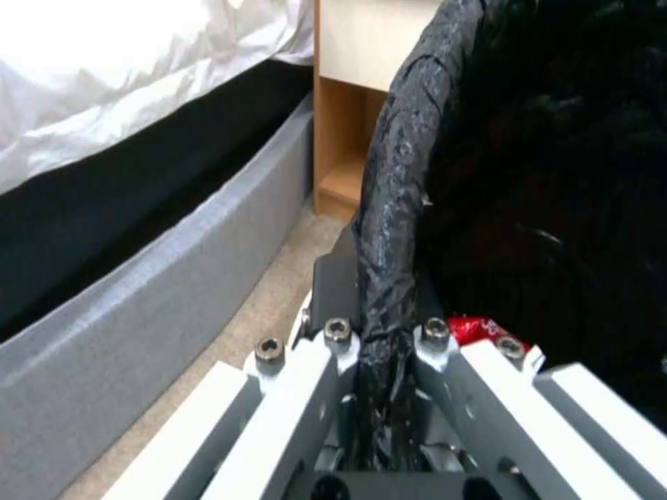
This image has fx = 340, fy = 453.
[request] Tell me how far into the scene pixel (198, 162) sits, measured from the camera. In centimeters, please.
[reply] 58.4 cm
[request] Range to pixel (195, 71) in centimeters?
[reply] 48.6 cm
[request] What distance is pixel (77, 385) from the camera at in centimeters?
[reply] 43.1 cm
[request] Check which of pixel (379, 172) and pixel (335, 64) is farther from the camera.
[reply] Pixel (335, 64)
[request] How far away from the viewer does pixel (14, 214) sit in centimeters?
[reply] 37.3 cm
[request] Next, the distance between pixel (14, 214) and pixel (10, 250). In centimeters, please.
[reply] 3.3 cm
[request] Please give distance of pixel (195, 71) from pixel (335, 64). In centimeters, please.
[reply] 32.3 cm
